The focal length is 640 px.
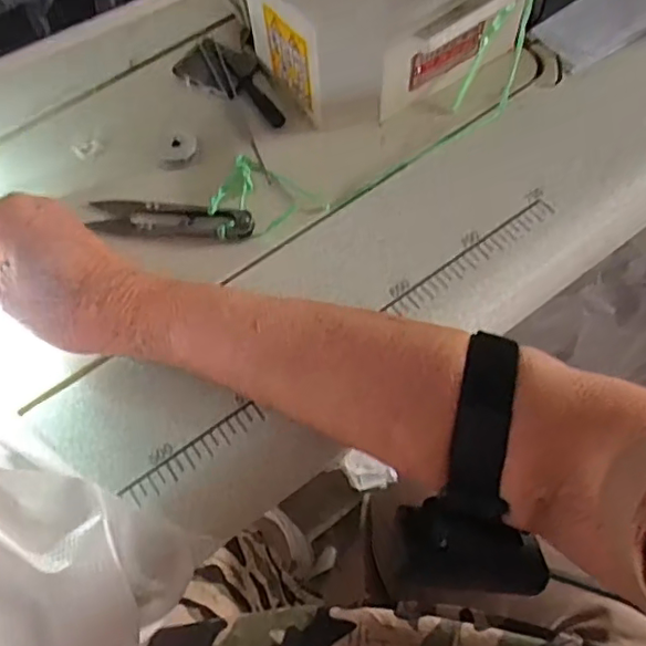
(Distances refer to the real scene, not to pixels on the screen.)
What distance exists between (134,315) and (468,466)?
0.160m

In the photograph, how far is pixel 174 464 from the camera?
0.309 meters

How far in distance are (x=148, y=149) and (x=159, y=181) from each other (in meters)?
0.025

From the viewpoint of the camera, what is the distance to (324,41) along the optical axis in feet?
1.117

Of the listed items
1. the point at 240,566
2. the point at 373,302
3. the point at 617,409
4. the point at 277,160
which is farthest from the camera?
the point at 240,566

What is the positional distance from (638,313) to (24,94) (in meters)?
0.639

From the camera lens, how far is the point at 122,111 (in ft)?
1.339

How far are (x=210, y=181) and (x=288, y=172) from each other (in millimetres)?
46

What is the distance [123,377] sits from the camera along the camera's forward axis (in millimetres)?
331

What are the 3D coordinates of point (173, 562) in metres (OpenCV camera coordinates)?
(-0.071, 0.113, 0.304)

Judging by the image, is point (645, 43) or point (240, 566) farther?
point (240, 566)

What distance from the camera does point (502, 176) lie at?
1.223ft

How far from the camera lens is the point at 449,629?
1.387 ft

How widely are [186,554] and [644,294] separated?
0.655 meters

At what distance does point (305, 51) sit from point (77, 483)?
9.92 inches

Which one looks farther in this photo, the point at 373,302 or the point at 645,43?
the point at 645,43

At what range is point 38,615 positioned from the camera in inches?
10.86

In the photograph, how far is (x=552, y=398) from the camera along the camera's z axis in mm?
252

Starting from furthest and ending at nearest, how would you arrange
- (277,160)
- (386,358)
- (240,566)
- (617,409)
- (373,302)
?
(240,566) → (277,160) → (373,302) → (386,358) → (617,409)

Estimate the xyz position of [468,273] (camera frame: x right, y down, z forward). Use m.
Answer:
(0.078, -0.026, 0.347)

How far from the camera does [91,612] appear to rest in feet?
0.908

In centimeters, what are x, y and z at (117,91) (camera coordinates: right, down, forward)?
(-13.3, -15.0, 41.6)

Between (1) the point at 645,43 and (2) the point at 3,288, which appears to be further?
(1) the point at 645,43
